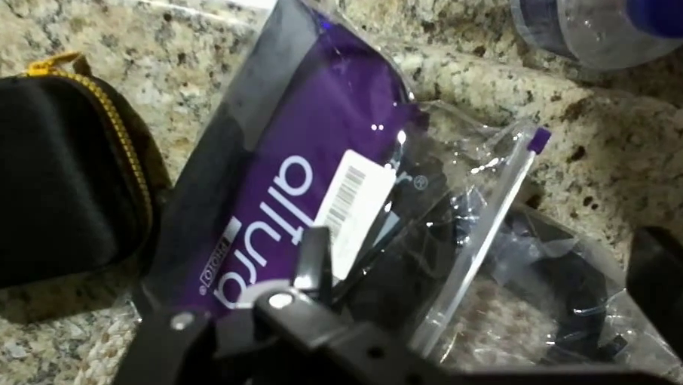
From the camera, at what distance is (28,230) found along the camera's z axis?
26.7 centimetres

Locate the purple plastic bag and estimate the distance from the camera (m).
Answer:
(341, 100), 0.233 m

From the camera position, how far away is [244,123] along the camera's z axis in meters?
0.261

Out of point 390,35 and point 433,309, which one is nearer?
point 433,309

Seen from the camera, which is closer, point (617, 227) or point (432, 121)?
point (432, 121)

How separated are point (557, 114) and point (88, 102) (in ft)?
0.749

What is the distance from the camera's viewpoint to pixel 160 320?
10.8cm

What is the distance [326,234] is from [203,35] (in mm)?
175

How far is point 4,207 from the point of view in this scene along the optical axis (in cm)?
26.4

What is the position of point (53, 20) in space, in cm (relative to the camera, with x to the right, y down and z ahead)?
(-14.3, -8.6, 28.8)

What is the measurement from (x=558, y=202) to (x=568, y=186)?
1.1cm

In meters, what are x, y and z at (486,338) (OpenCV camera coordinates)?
(0.086, 0.087, 0.322)

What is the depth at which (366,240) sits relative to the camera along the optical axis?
9.03 inches

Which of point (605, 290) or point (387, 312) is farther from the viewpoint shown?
point (605, 290)

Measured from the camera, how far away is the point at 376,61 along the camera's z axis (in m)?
0.235

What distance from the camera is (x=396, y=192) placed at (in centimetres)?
22.8

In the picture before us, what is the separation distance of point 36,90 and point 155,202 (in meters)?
0.084

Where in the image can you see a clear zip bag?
(568,277)

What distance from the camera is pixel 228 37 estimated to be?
28.5 centimetres

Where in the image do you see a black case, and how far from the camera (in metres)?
[10,179], 0.260 metres
